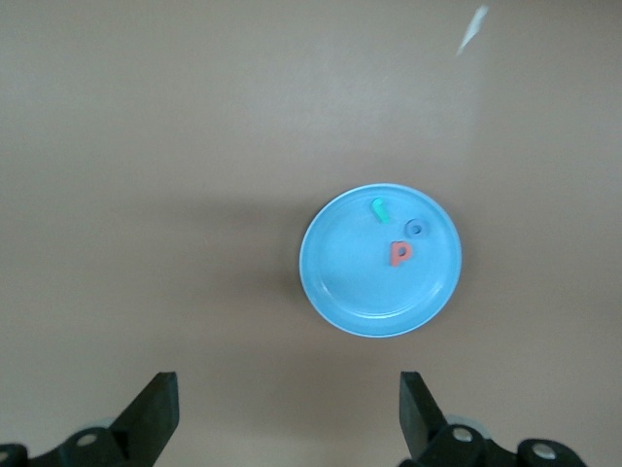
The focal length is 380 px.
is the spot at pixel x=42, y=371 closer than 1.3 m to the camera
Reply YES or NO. YES
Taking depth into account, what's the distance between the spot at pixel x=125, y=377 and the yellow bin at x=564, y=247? There isn't a yellow bin in this view.
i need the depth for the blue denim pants I can't find the blue denim pants in this picture.
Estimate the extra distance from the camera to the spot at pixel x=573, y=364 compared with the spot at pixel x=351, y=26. My estimate is 0.089 m.
